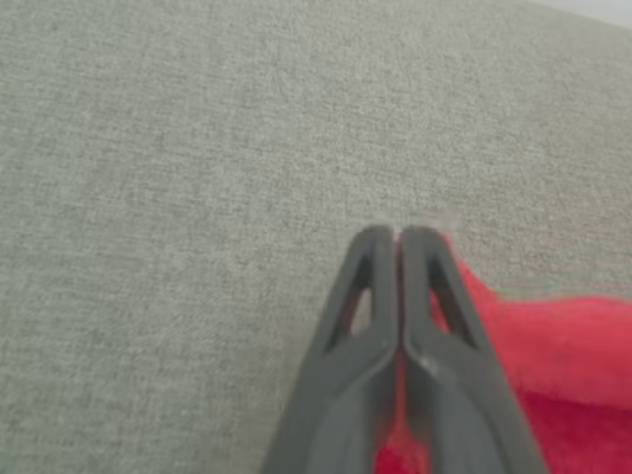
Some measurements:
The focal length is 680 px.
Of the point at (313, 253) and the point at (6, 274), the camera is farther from the point at (313, 253).
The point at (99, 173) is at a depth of 16.7 cm.
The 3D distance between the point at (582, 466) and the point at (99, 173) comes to 13.4 cm.
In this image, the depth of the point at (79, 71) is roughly 18.7 cm.
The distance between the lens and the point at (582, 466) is 15.1 cm.
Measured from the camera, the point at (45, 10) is 20.0 cm away.
